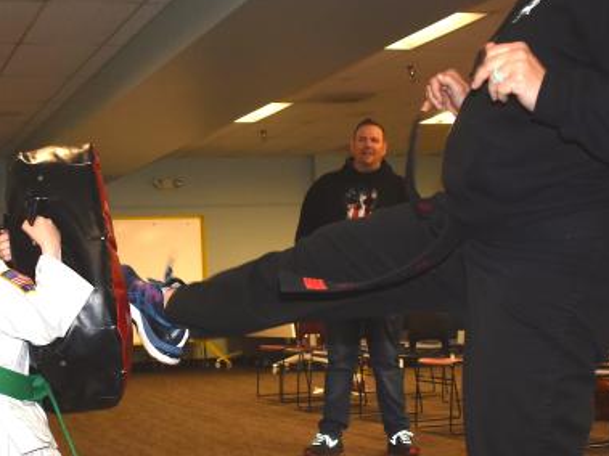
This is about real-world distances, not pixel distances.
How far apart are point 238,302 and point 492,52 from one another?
0.77m

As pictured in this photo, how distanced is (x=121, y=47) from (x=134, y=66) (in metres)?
0.37

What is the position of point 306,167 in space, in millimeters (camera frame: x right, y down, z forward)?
(-9, -914, 15945)

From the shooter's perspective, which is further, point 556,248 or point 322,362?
point 322,362

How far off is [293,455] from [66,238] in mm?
4034

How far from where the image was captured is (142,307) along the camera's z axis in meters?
2.34

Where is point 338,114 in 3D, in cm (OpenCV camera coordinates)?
(36, -130, 1212)

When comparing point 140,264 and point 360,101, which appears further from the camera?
point 140,264

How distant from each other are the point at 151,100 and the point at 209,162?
6.65 metres

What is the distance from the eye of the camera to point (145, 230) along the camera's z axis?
15.0m

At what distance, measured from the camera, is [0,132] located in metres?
12.2

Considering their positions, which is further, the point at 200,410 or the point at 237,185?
the point at 237,185

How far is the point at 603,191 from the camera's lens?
67.4 inches

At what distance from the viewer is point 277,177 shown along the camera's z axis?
15.8 meters

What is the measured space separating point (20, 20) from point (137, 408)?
3.49 metres

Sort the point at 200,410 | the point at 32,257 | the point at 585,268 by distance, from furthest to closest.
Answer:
the point at 200,410 > the point at 32,257 > the point at 585,268

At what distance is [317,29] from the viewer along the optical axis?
679 centimetres

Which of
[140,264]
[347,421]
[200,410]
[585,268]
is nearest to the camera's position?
[585,268]

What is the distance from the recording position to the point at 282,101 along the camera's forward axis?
36.5ft

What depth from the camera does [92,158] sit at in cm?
225

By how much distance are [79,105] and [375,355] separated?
5495mm

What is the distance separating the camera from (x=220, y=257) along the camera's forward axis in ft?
50.4

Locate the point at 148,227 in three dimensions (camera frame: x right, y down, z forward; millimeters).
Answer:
(-2311, -19, 14986)
